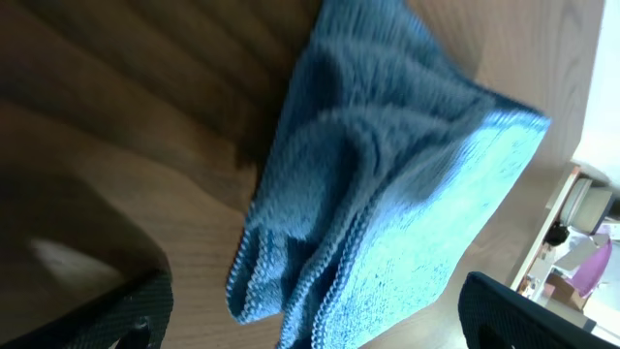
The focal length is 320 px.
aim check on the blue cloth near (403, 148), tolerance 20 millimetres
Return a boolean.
False
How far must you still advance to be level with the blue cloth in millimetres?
It's 14 millimetres.
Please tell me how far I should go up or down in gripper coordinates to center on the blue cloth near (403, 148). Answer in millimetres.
You'd move 39 millimetres up.
